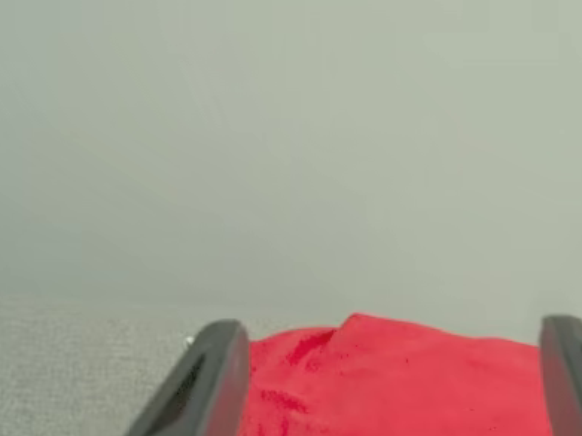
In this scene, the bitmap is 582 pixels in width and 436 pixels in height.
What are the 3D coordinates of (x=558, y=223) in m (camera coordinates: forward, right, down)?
(0.842, 0.313, 0.008)

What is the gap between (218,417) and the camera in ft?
0.292

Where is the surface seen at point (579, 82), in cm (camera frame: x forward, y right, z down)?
(77.2, 30.7, -14.4)

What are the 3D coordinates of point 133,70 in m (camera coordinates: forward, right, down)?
(0.706, -0.144, -0.133)

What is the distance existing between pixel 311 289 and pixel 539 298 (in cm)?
28.5

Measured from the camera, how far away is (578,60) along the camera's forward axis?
2.499 feet

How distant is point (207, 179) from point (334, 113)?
0.143 meters

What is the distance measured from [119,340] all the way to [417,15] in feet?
1.529

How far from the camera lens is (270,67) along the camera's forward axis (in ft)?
2.370

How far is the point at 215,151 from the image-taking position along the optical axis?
74.8cm

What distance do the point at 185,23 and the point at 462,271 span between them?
16.09 inches

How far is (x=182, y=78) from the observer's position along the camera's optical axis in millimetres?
715

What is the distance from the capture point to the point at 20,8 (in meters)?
0.672

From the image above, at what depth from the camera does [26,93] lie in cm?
70.1

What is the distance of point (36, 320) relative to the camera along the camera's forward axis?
0.410 metres

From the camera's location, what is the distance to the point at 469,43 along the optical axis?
0.739 metres
